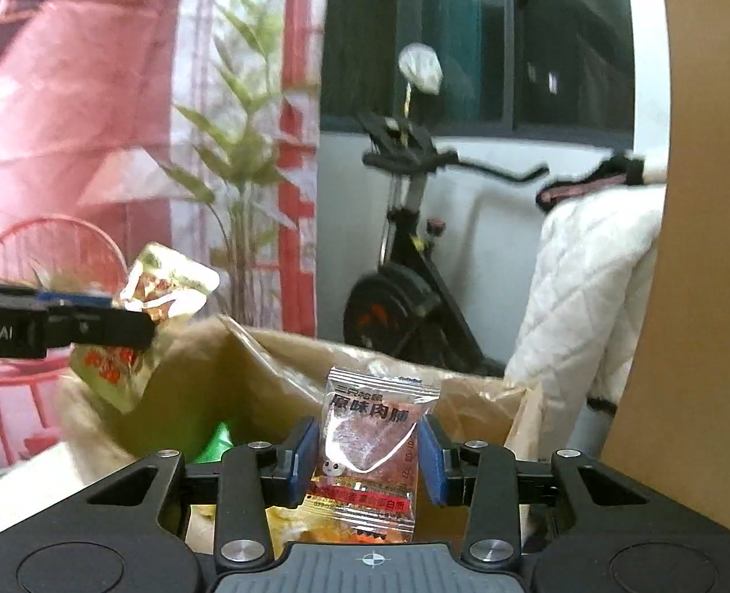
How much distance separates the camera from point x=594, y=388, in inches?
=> Its depth is about 27.4 inches.
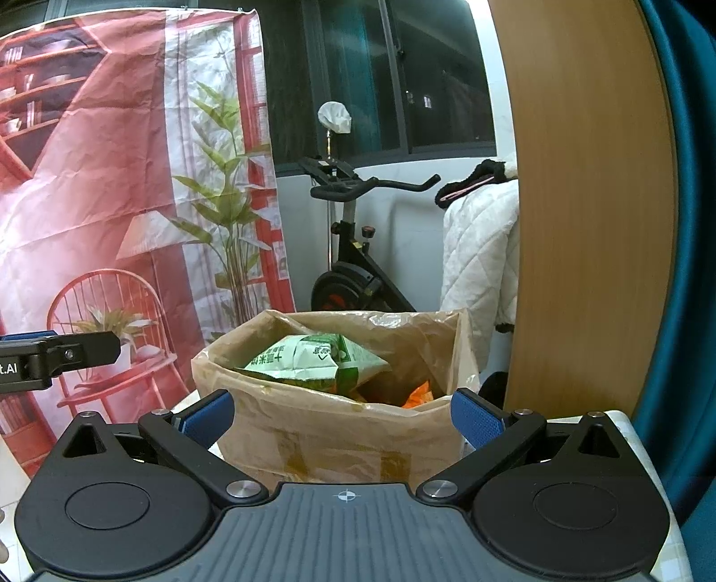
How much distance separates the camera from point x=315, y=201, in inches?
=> Its depth is about 64.1 inches.
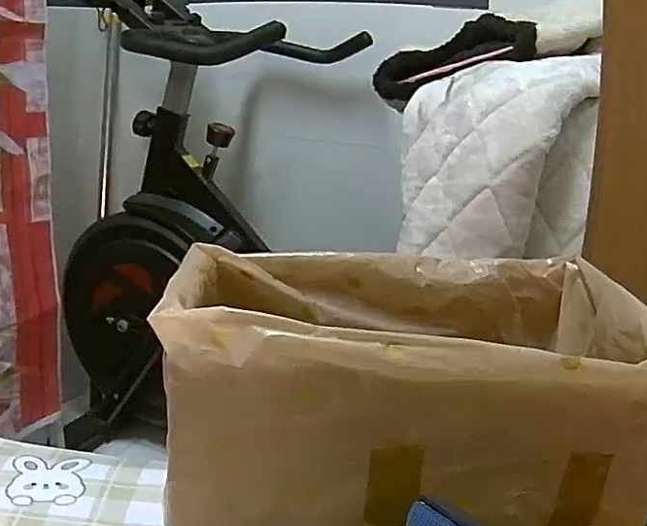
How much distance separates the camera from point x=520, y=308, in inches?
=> Its depth is about 20.2 inches.
